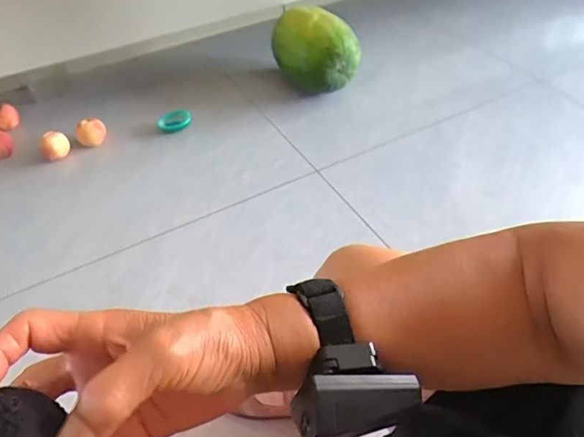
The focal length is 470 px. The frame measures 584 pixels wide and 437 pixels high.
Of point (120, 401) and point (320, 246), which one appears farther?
point (320, 246)

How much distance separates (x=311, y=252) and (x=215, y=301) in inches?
9.19

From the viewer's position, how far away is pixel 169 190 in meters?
1.133

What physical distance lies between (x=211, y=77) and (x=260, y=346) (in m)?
1.307

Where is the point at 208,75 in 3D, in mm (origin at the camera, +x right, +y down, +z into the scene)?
(-255, -438, 1447)

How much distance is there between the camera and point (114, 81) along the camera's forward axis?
147.0 centimetres

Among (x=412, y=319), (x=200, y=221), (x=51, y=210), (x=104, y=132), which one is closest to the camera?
(x=412, y=319)

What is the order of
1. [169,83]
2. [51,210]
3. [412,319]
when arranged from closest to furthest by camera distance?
[412,319]
[51,210]
[169,83]

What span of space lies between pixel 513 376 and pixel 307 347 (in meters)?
0.150

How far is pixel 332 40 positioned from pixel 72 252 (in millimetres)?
862

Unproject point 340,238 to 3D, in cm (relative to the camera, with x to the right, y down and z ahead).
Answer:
(10.6, 4.4, 104.3)

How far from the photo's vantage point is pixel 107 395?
210 millimetres

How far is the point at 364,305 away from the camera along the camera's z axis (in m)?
0.293

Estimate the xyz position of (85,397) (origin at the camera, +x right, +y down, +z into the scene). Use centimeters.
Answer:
(-9.4, 8.1, 21.5)

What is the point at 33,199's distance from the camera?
3.683 feet

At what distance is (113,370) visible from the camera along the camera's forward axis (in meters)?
0.217

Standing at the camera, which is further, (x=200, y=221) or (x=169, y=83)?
(x=169, y=83)

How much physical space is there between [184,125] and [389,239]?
640mm

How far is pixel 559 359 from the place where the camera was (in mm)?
315

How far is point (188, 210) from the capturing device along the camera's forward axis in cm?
112.5

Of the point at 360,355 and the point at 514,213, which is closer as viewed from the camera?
the point at 360,355

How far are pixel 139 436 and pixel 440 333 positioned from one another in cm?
18.9

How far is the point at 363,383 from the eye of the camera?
0.259 m
